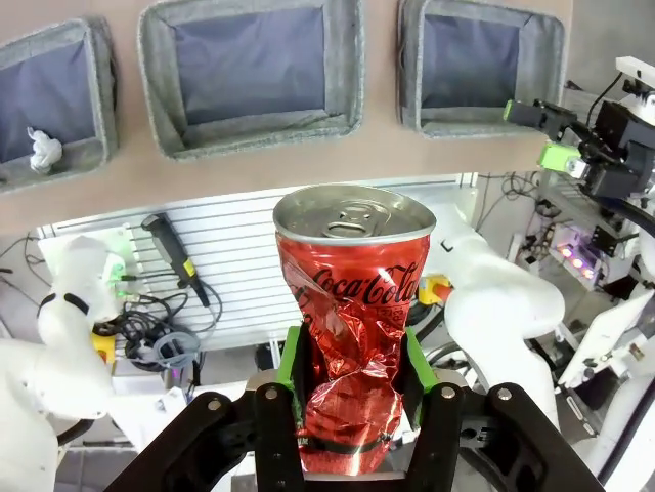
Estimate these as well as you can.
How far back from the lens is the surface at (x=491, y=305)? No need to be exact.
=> Roughly 567 mm.
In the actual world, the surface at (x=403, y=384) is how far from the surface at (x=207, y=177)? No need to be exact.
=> It's about 515 mm.
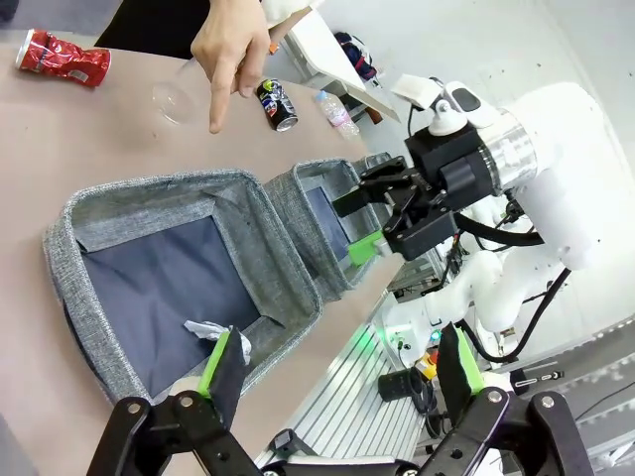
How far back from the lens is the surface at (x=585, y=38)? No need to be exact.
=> Roughly 2040 mm.
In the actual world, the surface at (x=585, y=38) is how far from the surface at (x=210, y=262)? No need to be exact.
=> It's about 3325 mm.
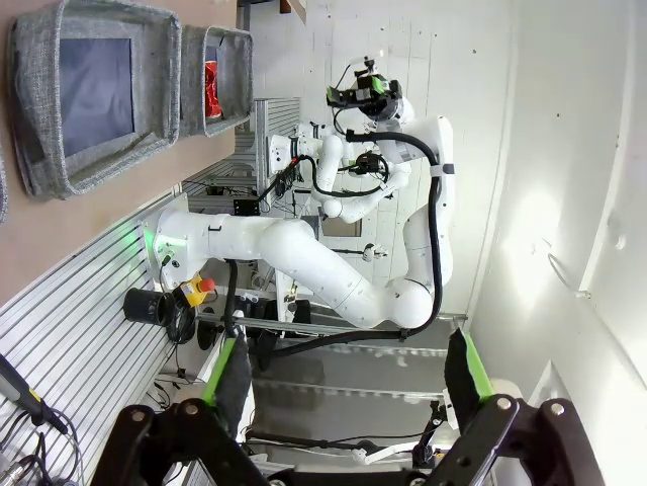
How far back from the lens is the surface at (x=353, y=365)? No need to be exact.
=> Roughly 3429 mm.
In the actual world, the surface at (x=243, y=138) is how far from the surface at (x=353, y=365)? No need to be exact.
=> It's about 2390 mm.
